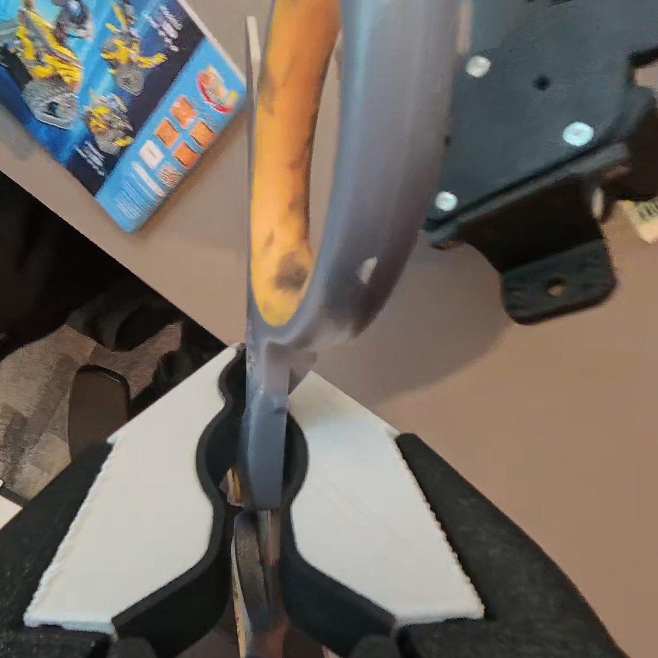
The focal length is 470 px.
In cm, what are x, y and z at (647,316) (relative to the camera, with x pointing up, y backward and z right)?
(0.3, -31.1, 18.0)

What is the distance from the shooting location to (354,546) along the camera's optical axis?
0.071 metres

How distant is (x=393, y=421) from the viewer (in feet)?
1.273

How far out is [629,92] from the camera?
158 millimetres

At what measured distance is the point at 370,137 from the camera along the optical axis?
4.7cm

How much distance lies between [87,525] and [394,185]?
2.61 inches

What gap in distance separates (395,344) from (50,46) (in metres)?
0.279

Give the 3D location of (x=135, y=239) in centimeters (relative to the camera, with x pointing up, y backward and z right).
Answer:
(6.3, -33.6, -14.4)

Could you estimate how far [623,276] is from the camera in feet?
0.987

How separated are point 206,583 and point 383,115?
6.2 centimetres

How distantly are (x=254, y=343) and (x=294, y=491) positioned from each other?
3.6cm

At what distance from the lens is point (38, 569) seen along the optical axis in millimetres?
59

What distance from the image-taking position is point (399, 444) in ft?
0.317

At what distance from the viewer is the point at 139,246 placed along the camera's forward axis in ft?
1.110

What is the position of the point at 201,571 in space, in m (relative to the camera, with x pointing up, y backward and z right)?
(-0.036, -0.062, -0.019)

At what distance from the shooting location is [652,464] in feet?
1.204
